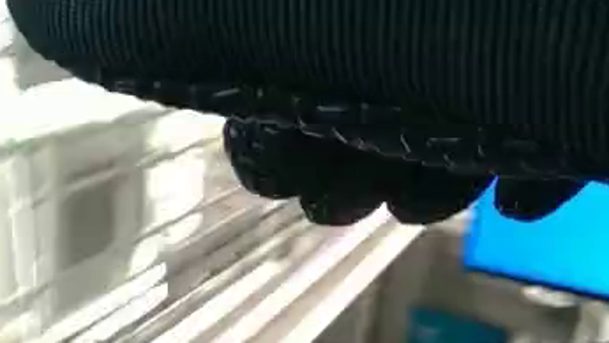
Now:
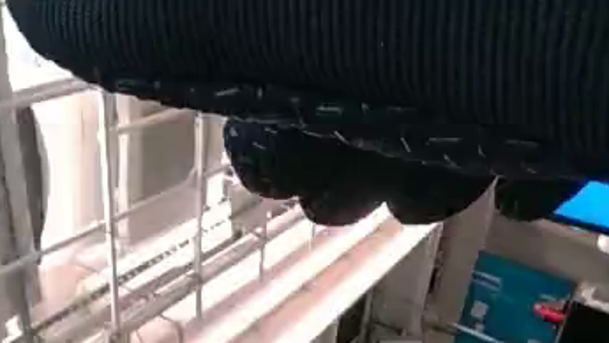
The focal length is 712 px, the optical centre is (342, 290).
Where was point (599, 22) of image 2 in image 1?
on the gripper
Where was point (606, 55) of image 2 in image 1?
on the gripper
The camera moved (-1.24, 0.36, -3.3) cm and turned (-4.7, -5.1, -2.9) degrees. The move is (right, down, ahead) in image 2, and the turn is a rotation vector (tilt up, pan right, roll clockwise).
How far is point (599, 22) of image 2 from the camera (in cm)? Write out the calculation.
In image 1: it moves with the camera, so can't triangulate
Depth by eye: about 5.7 cm
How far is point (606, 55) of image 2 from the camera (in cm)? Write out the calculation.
In image 1: it moves with the camera, so can't triangulate
Depth by eye: about 5.7 cm
